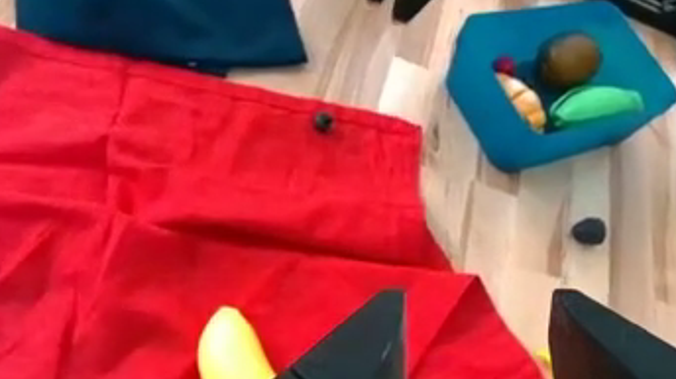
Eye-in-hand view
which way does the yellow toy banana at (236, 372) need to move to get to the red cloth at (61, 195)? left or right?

left

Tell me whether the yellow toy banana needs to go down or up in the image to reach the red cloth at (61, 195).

up

